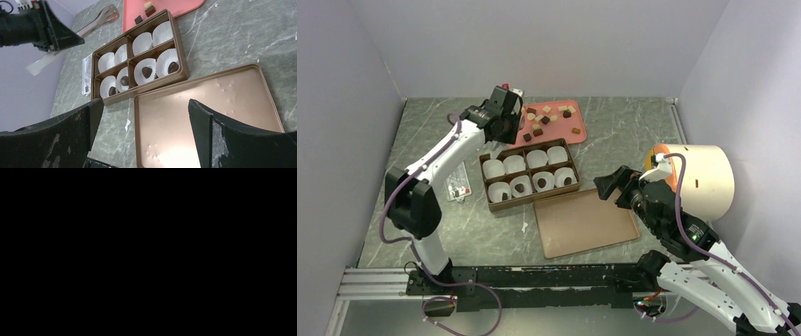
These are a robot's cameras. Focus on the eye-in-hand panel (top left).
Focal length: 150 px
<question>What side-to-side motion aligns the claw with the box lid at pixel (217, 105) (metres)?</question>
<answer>right by 0.151m</answer>
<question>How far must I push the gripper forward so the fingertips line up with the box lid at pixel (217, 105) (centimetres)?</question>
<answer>about 9.6cm</answer>
